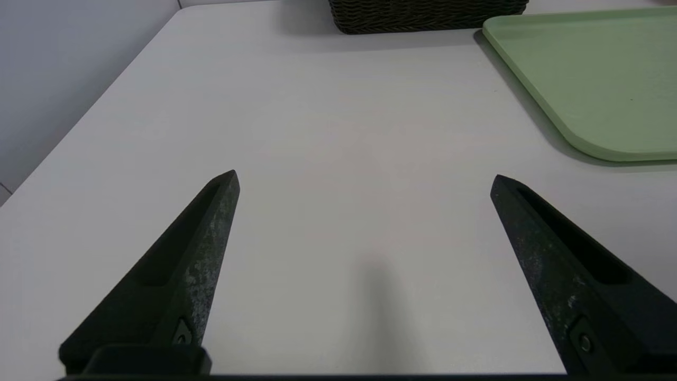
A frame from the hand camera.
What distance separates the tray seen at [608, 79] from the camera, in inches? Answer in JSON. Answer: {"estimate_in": 12.4}
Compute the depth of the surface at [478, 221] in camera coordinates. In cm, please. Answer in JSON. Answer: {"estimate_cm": 21.0}
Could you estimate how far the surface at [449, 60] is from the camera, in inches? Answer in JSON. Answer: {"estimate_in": 14.3}
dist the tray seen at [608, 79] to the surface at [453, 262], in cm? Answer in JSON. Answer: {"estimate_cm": 26.6}
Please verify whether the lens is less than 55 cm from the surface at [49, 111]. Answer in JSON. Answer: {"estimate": true}
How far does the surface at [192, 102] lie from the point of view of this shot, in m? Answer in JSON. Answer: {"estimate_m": 0.331}
